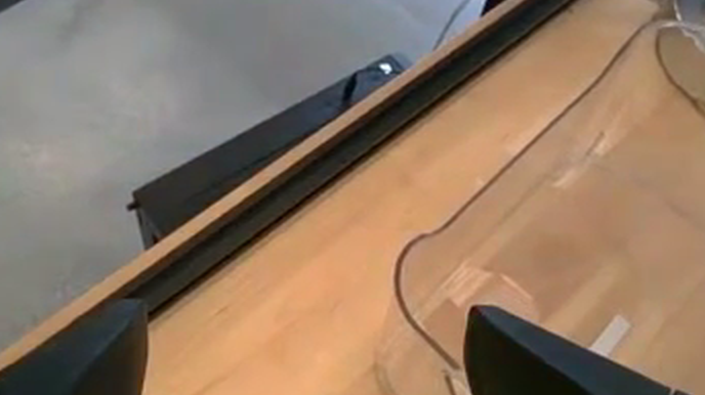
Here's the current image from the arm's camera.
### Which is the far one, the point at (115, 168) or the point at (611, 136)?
the point at (115, 168)

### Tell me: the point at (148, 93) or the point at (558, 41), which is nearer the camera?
the point at (558, 41)

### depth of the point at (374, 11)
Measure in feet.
5.9 feet

